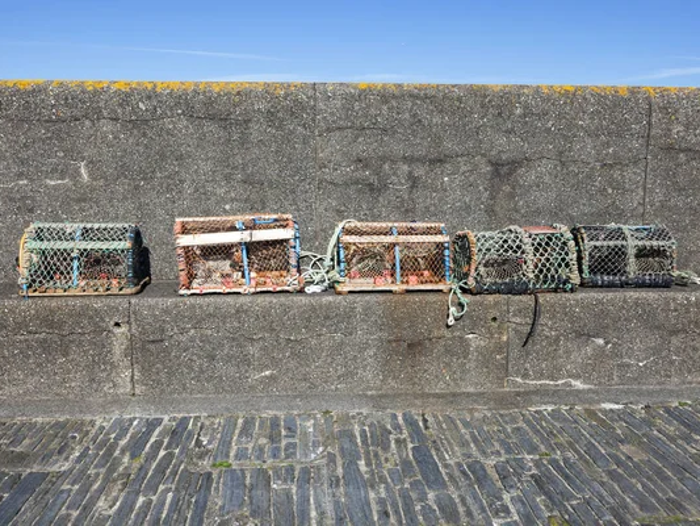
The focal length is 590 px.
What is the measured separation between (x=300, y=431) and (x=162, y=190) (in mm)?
2443

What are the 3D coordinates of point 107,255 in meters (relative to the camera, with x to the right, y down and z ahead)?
(-1.82, -0.05, 4.35)

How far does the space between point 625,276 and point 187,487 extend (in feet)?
11.3

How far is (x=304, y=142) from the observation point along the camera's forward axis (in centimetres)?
494

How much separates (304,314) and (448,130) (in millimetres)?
2075

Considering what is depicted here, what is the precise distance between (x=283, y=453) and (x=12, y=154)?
335 cm

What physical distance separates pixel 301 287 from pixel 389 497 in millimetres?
1833

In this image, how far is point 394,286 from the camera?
169 inches

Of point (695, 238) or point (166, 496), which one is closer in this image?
point (166, 496)

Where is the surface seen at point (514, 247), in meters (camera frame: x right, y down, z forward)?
(1.22, -0.11, 4.38)

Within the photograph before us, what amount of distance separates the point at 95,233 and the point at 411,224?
2.37 metres

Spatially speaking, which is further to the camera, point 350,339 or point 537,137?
point 537,137

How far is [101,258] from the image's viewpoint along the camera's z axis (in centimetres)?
438

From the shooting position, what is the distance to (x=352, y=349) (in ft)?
13.8

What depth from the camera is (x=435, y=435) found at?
361 cm

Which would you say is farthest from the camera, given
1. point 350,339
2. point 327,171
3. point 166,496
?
point 327,171

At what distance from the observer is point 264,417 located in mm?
3853

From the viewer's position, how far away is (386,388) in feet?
13.9

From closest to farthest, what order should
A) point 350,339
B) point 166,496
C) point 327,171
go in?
point 166,496 < point 350,339 < point 327,171

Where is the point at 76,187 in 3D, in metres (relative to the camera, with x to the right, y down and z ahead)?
(-2.27, -0.63, 4.83)

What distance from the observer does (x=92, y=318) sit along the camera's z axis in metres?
4.04

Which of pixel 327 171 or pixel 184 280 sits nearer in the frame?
pixel 184 280

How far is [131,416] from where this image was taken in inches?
151
